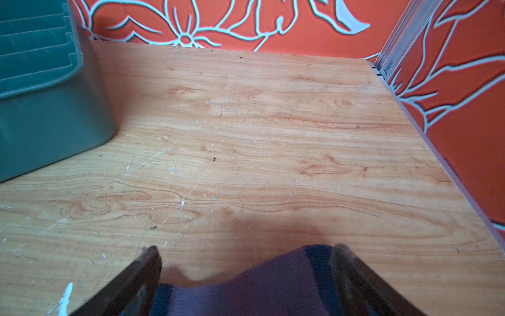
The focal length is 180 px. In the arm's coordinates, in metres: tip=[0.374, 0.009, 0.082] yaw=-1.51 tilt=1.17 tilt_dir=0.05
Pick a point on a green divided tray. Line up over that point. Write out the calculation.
Green divided tray: pixel (56, 121)
Going straight down, the gripper lands at: (243, 275)
Gap right in the picture ≈ -0.182 m
Gap up in the picture ≈ 0.113 m
Picture right, in the arm's axes = (cos(yaw), sin(yaw)) = (cos(-1.51), sin(-1.51)) = (0.061, -0.998)
Picture up, in the arm's axes = (-sin(yaw), cos(yaw)) = (0.998, 0.061)
Move = gap right × picture right + gap up × picture up = -0.182 × (0.061, -0.998) + 0.113 × (0.998, 0.061) = (0.102, 0.189) m
New position = tip + move = (0.374, 0.009) + (0.102, 0.189) = (0.476, 0.198) m
Distance to move = √(0.102² + 0.189²) = 0.215 m
Already lined up (within 0.02 m)? 0.215 ≥ 0.02, so no
